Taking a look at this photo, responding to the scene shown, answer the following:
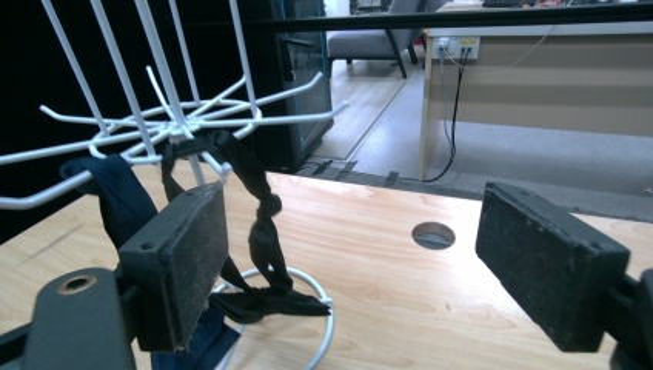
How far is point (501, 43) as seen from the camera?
1.216m

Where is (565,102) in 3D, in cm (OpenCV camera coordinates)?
(91.1, -31.4, 125.2)

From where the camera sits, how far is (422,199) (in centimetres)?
46.0

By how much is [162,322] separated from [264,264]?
13.6cm

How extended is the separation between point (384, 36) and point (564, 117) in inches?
80.62

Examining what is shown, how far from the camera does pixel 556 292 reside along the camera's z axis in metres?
0.072

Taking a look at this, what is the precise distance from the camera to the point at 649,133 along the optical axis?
1.214 m

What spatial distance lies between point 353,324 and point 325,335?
0.093ft

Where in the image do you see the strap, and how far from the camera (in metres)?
(262, 224), 0.192 metres

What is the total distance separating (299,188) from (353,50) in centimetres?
287.0

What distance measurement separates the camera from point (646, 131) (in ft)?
3.981

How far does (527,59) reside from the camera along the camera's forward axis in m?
1.215

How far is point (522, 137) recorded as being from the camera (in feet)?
6.381

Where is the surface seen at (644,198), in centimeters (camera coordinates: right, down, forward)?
(135.5, 5.2, 140.8)

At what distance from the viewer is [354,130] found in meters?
2.248

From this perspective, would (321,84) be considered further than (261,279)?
Yes

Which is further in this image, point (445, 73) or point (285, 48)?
point (285, 48)

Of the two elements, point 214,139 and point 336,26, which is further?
point 336,26
